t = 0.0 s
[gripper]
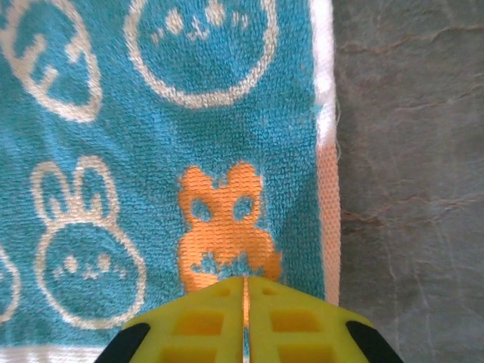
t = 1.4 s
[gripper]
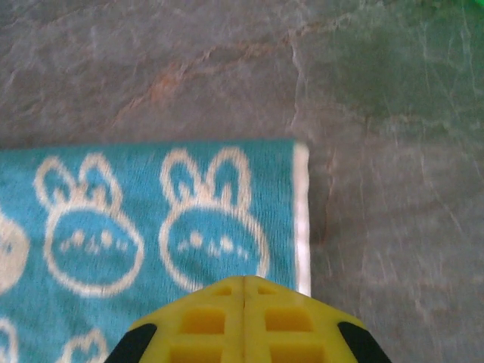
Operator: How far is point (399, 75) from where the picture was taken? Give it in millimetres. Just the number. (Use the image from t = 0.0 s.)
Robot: 90
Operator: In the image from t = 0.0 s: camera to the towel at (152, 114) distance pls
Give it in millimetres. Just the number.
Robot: 103
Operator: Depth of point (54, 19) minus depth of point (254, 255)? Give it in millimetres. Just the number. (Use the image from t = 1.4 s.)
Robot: 23
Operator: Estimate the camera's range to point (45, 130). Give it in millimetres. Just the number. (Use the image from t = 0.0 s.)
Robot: 111
